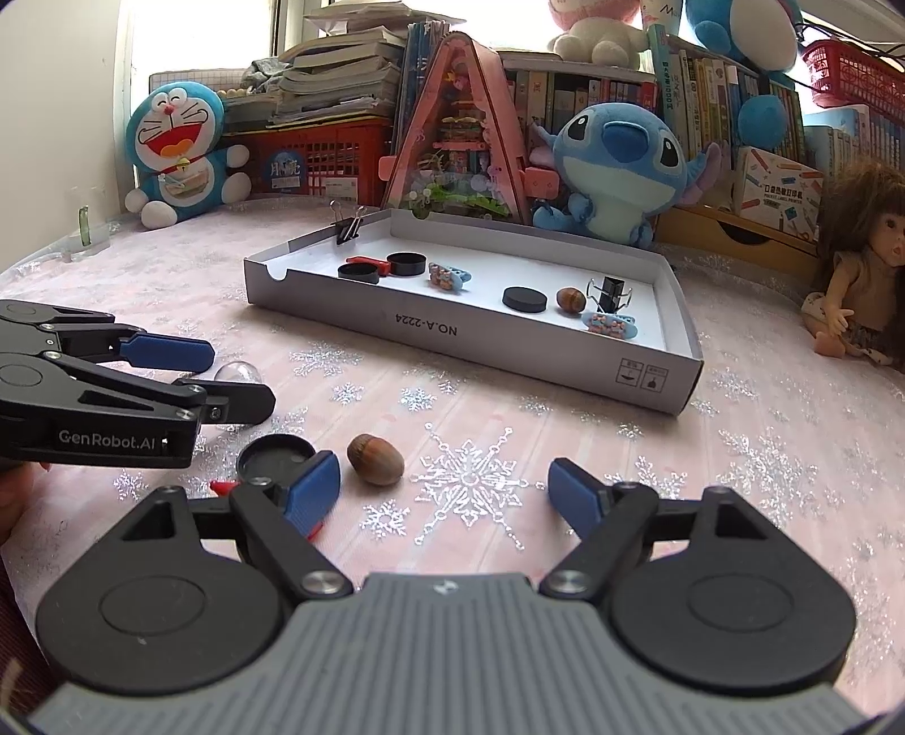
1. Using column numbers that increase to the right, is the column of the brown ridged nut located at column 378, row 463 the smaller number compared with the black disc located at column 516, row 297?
yes
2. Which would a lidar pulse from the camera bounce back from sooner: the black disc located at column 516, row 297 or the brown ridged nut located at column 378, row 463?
the brown ridged nut
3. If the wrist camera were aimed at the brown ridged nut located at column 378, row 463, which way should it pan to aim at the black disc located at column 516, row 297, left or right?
right
